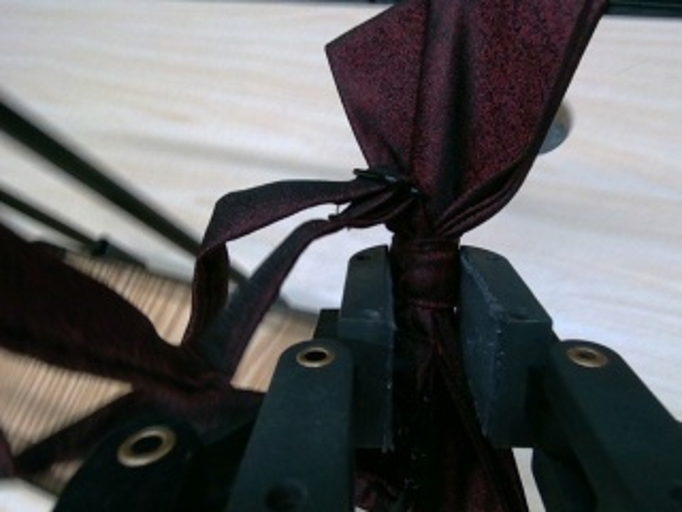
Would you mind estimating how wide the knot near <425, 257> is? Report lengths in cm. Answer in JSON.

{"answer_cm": 1.3}

